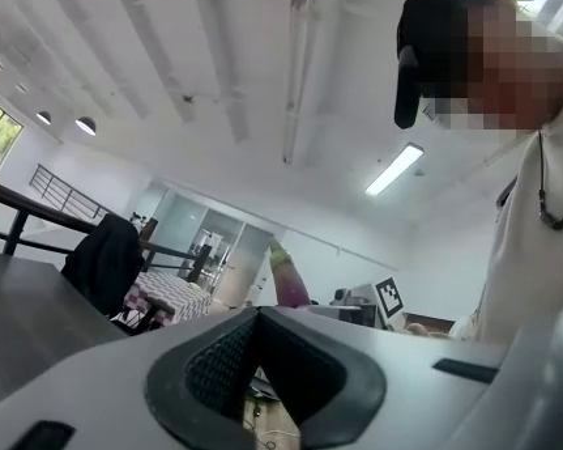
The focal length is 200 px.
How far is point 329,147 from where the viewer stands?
10.722ft

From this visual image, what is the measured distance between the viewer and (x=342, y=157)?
3390 millimetres

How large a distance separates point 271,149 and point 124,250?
3.614m

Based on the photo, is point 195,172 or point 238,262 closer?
point 195,172

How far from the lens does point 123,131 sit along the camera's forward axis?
13.672ft

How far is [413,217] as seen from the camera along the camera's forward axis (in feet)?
12.113

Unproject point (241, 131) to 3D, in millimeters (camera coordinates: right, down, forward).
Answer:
(-821, -1952, 3788)

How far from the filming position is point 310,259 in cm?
365.2

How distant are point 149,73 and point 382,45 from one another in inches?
158.08

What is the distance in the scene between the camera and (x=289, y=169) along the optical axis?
162.13 inches

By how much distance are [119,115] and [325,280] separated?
267.46 inches

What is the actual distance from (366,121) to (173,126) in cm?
451.0

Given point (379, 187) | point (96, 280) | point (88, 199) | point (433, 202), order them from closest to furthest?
point (96, 280), point (379, 187), point (433, 202), point (88, 199)

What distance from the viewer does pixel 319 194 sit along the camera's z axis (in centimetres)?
396.0

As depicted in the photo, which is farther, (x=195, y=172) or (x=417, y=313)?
(x=195, y=172)

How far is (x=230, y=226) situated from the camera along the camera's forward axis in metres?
5.501

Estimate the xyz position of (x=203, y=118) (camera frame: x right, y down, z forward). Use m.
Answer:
(-1.711, -2.372, 3.808)

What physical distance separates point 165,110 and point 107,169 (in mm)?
2305

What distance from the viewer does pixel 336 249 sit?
3.668 metres

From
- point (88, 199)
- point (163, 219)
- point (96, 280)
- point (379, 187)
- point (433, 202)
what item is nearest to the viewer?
point (96, 280)

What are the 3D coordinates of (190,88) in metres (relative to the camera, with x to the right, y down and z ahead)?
(-1.714, -2.632, 3.044)

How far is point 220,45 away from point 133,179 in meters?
3.734

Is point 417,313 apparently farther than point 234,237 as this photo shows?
No
